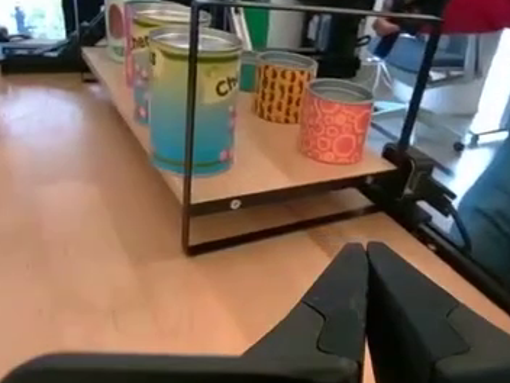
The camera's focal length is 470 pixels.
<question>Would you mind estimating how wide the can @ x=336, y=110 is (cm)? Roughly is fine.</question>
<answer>6 cm</answer>
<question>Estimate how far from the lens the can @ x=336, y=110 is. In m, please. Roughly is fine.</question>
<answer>0.40 m</answer>
